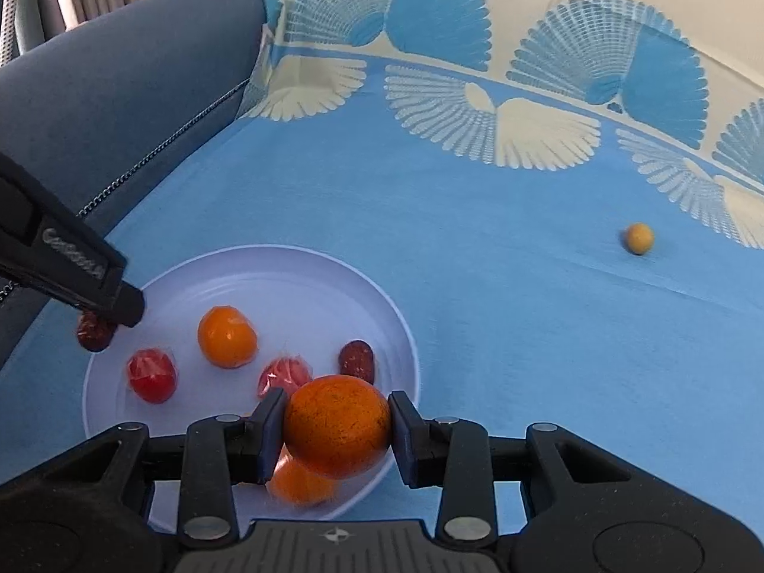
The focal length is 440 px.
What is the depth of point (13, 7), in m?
0.444
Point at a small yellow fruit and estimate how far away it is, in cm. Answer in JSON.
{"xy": [639, 237], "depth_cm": 31.8}
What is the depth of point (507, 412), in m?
0.247
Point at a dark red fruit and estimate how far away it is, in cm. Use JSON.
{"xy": [153, 376], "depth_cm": 24.2}
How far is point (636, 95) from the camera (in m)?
0.420
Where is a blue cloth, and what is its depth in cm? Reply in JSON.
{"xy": [676, 357], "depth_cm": 25.9}
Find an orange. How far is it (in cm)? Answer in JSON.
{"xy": [337, 424], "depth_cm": 11.9}
